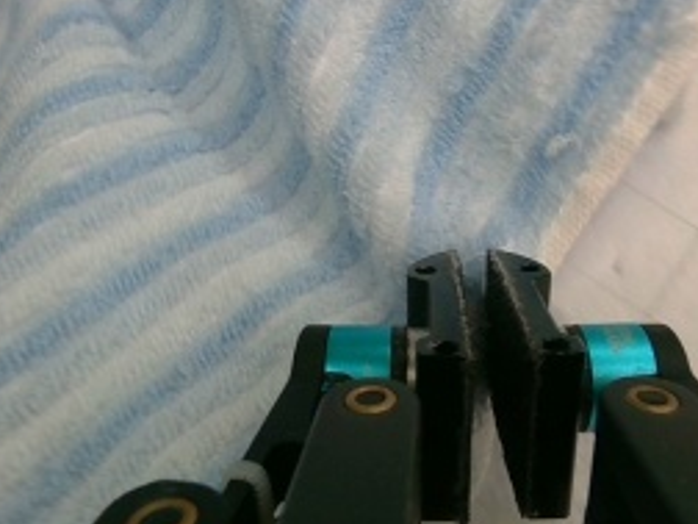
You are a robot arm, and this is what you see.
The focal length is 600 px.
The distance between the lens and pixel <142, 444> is 9 cm.
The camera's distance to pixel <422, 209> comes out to 11 cm.
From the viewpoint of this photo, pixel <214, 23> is 15 cm away.
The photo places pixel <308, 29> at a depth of 13 cm.
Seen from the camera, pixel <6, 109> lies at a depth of 13 cm.
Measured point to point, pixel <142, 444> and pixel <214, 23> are 10 cm apart.
